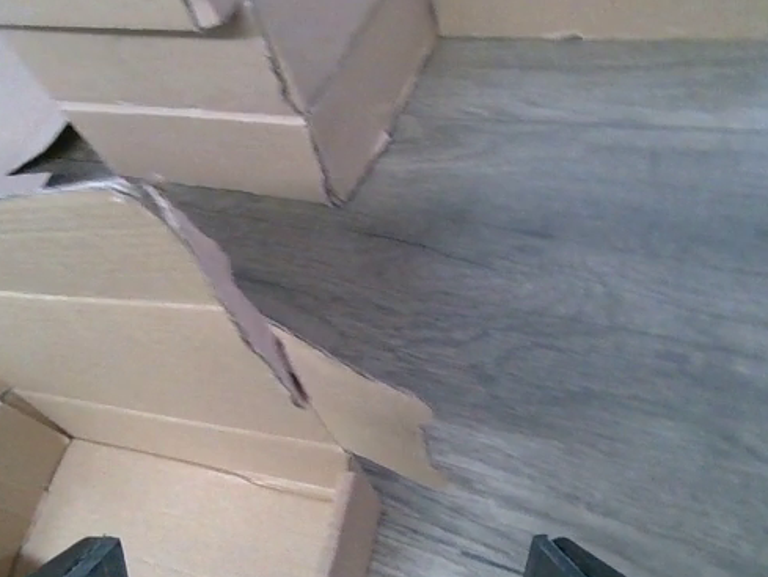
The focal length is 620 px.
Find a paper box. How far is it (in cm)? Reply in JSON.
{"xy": [281, 104], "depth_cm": 29.4}
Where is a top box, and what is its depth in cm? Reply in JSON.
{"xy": [124, 2], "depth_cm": 25.3}
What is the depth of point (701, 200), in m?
0.280
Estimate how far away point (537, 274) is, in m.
0.289
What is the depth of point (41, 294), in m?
0.173
